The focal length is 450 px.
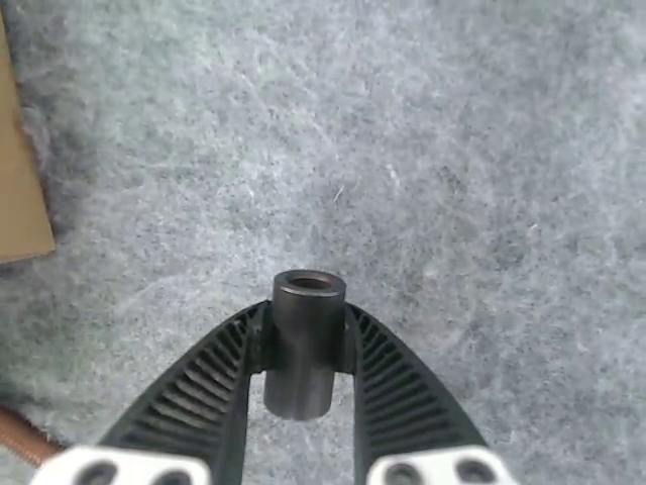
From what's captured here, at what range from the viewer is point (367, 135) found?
0.153 m

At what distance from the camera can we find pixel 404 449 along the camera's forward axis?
0.081 meters

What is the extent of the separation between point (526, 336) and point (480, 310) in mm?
18

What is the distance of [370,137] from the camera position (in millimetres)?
153

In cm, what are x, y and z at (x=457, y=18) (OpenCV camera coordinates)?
(4.2, -7.5, 15.3)

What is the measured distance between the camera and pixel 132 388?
15.8 centimetres

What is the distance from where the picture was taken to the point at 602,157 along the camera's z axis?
0.499ft

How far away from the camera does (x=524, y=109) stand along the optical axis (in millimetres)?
152

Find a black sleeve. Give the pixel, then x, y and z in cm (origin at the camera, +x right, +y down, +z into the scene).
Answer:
(305, 375), at (-0.7, 3.5, 11.9)

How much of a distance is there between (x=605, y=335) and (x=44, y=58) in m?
0.214

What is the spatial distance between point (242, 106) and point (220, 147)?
1.6 centimetres

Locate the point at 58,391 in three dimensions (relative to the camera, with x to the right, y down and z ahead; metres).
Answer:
(-0.095, 0.052, 0.158)

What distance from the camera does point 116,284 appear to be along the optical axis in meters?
0.157

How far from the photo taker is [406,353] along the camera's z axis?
106 mm

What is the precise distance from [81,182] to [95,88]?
3.3 cm
